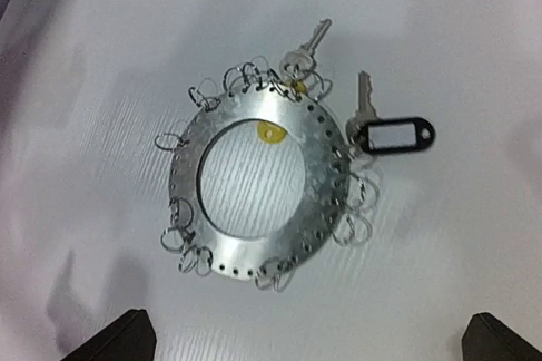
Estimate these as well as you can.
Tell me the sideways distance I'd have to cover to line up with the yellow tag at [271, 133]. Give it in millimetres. 28 mm left, approximately.
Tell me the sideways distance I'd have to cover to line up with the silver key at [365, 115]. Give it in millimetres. 35 mm right, approximately.
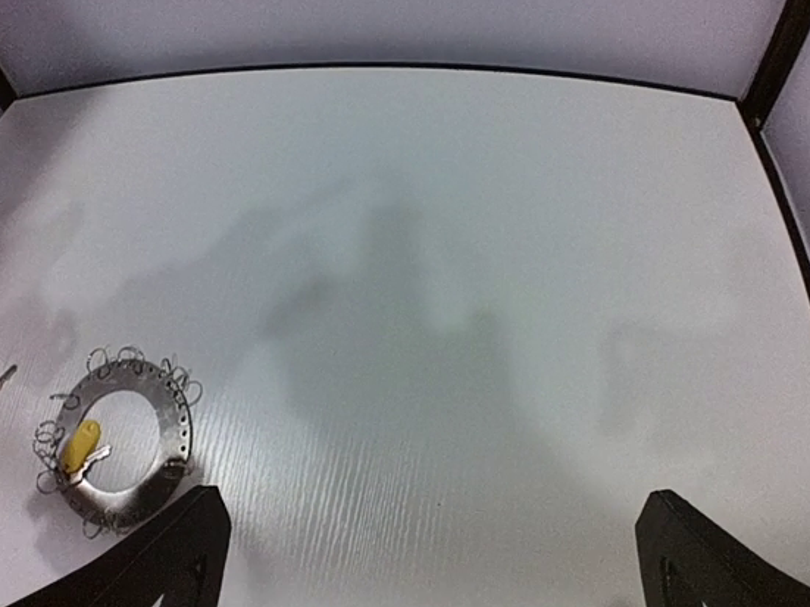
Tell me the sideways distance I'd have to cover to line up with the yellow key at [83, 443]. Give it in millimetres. 281 mm left, approximately.
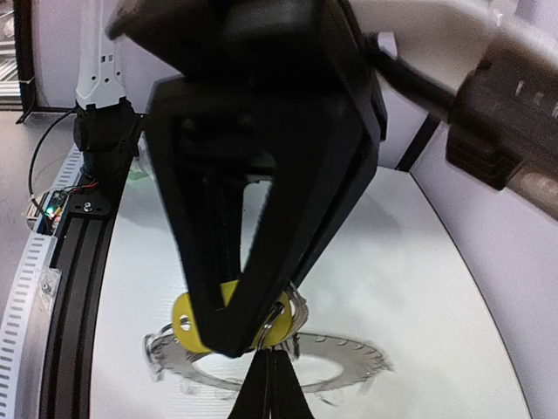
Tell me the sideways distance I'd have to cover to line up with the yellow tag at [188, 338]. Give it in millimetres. 29 mm left, approximately.
